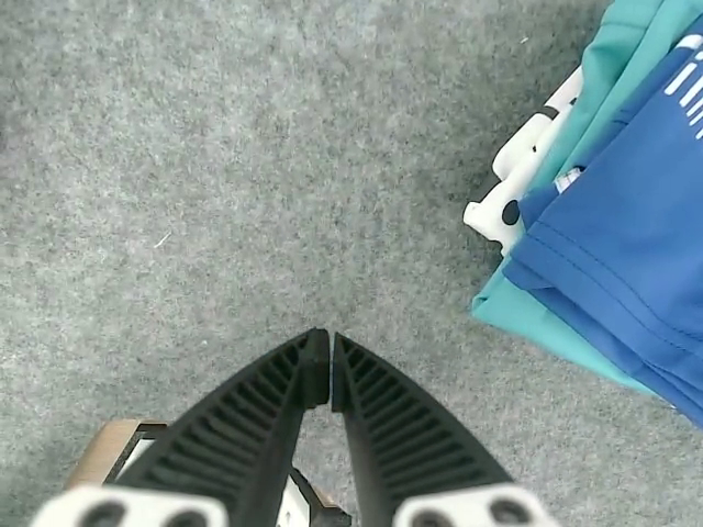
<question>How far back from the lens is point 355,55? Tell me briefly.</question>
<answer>220 mm from the camera.</answer>
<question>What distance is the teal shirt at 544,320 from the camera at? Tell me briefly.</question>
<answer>About 210 mm from the camera.</answer>
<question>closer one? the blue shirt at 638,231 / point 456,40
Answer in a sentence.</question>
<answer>The closer one is the blue shirt at 638,231.</answer>
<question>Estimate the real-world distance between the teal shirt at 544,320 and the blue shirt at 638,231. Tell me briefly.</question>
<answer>About 52 mm.</answer>
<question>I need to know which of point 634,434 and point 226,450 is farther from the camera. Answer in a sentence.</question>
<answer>I think point 634,434.</answer>
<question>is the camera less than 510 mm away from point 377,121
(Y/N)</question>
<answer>Y</answer>
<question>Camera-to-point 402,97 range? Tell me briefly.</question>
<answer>Somewhere near 226 mm.</answer>
